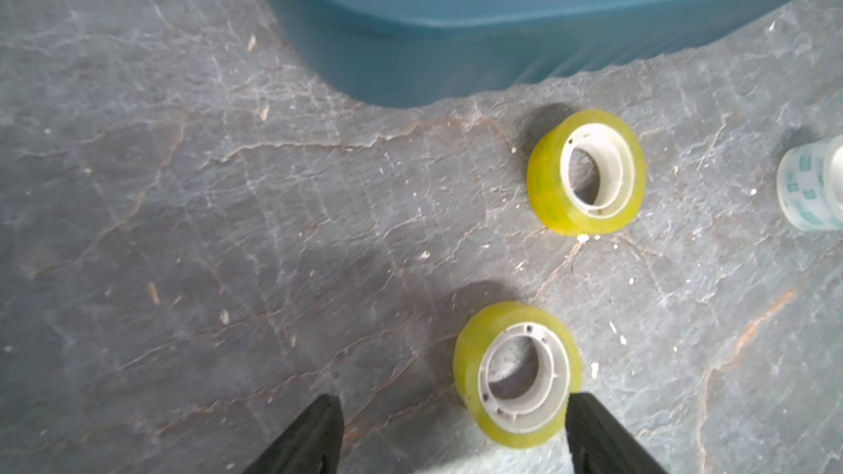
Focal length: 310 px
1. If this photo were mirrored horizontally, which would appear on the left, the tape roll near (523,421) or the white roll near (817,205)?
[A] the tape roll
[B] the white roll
[B]
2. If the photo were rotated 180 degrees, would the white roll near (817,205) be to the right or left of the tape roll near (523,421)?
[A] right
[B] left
[B]
